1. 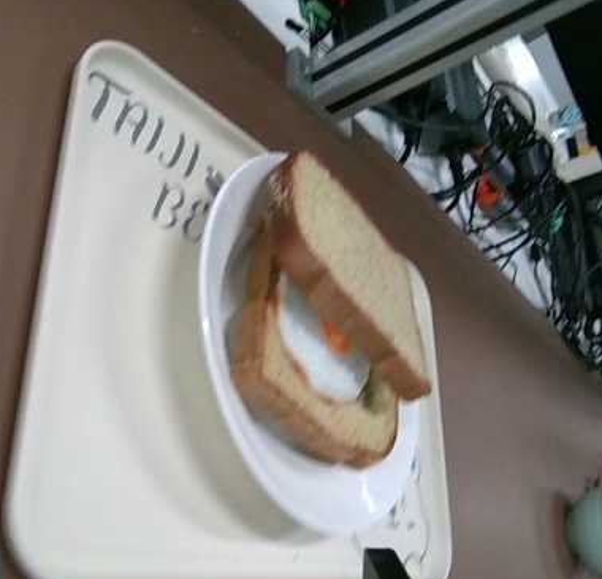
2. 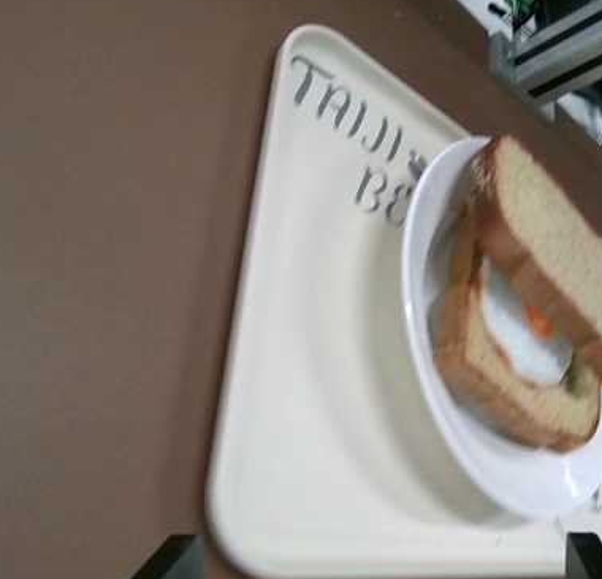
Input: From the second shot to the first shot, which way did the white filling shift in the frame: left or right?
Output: left
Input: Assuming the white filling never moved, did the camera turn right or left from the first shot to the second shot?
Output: left
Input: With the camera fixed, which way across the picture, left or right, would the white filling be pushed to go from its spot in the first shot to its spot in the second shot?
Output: right
